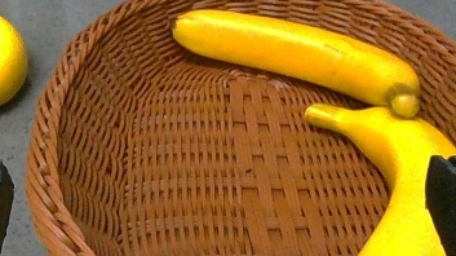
[request] How much is the width of the yellow banana at 337,62? Use a full sentence.
[reply] The physical width of the yellow banana at 337,62 comes out to 3.7 cm.
[request] Please tell me how long the yellow banana at 337,62 is. Use a full sentence.
[reply] Judging from the image, the yellow banana at 337,62 is about 17.3 cm long.
[request] Which is closer to where the photo was taken from, the wicker basket or the yellow banana at 337,62? Use a full sentence.
[reply] Comparing the wicker basket with the yellow banana at 337,62, the nearer to the camera is the wicker basket.
[request] distance between the yellow banana at 337,62 and the wicker basket at 203,219? Use a full sentence.
[reply] The wicker basket at 203,219 lies at a distance from the yellow banana at 337,62 of about 14.4 cm.
